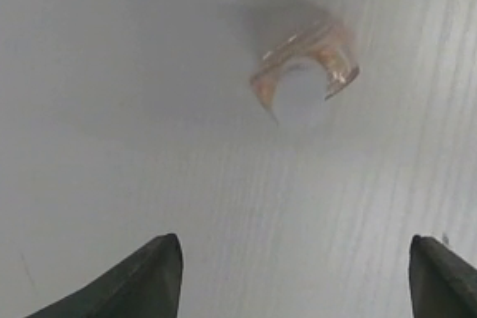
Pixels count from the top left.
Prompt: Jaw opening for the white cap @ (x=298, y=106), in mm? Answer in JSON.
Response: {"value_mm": 16}

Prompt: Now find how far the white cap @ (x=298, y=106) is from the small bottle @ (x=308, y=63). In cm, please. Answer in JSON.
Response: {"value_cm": 1.5}

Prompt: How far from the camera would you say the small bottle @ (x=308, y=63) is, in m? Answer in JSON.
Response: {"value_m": 0.202}

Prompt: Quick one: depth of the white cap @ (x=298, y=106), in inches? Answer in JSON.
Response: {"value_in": 7.8}

